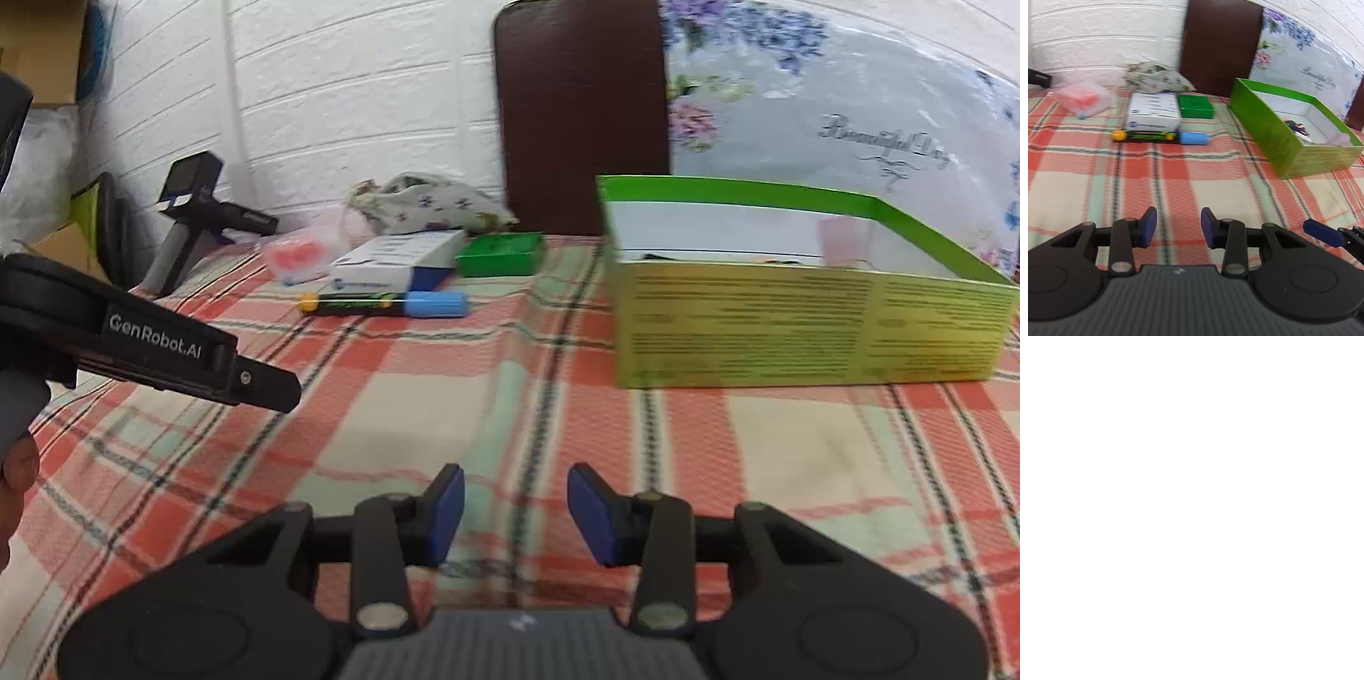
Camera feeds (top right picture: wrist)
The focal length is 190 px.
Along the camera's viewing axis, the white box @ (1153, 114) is 10.0 inches out.
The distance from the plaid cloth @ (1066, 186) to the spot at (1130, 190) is 2.9 inches.
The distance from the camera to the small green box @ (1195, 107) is 12.7 inches.
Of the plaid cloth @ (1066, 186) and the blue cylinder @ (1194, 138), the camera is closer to the plaid cloth.
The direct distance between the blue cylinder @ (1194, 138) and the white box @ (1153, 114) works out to 2.6 inches.
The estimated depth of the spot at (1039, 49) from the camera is 10.5 inches.
